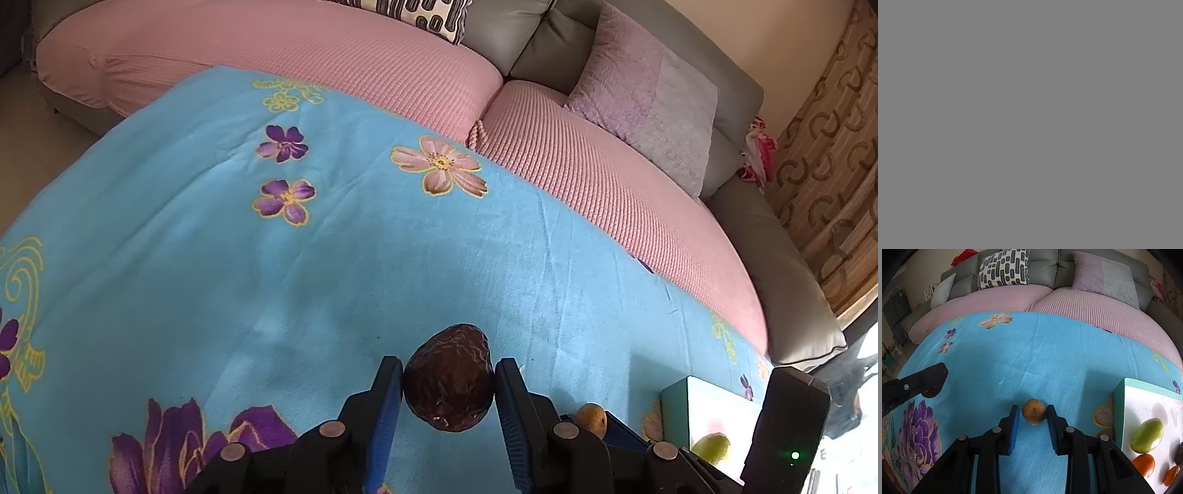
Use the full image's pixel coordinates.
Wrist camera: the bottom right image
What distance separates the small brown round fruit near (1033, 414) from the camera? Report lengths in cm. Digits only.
11

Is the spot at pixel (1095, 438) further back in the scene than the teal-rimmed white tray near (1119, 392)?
Nope.

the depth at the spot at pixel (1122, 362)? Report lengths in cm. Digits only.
15

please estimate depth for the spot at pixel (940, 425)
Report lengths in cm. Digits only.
11

